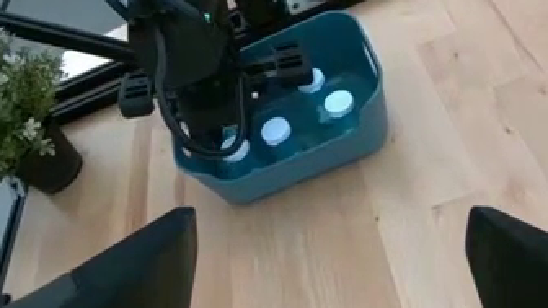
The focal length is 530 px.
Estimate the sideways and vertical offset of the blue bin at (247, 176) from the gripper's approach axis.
left by 4.1 cm, down by 14.6 cm

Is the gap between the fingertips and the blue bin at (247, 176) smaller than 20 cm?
no

